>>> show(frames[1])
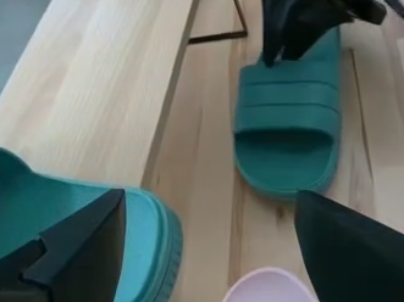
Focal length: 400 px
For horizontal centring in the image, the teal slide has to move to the left.
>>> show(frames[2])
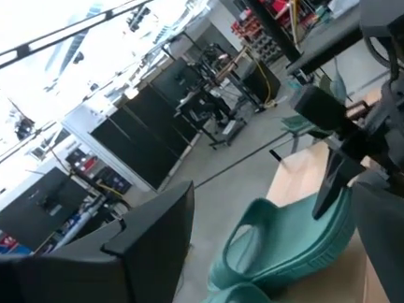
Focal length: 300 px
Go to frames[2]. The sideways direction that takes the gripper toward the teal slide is right.
